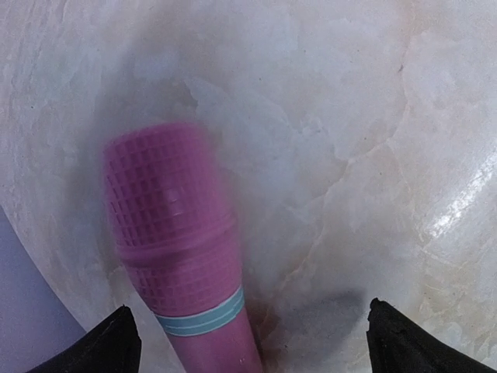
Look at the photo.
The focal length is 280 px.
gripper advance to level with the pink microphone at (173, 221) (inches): 0.4
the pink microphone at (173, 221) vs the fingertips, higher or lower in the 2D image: higher
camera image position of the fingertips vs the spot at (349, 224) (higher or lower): lower
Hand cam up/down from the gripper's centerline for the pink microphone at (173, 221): up
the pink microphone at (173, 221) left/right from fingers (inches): left by 1.0
